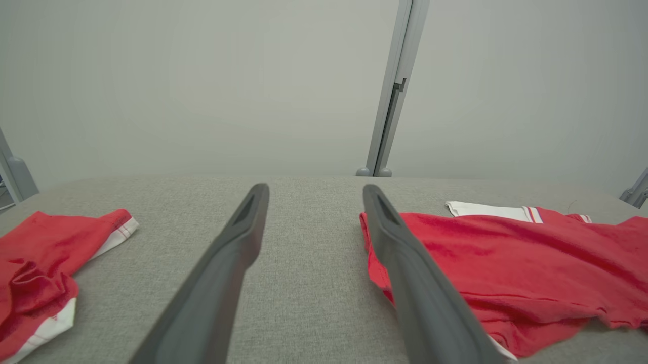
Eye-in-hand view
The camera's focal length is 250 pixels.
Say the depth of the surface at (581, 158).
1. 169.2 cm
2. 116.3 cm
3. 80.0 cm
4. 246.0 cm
3
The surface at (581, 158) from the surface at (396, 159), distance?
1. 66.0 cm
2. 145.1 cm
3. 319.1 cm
1
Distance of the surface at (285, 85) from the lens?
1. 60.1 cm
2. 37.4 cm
1
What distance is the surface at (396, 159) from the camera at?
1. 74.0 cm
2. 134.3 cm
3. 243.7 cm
1
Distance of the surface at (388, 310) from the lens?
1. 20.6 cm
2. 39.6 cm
1
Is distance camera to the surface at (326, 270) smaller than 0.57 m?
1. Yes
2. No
1
